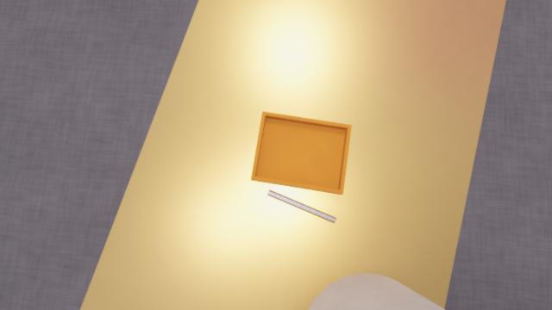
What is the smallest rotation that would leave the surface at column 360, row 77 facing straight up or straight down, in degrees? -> 0 degrees
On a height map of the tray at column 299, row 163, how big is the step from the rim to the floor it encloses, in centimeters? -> 0.8 cm
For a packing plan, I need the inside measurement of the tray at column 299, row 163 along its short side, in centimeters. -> 5.6 cm
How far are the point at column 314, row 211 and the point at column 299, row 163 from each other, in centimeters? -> 4.5 cm
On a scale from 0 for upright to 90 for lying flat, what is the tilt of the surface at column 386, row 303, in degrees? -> 1 degree
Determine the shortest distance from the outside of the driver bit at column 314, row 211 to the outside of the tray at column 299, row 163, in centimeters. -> 0.6 cm
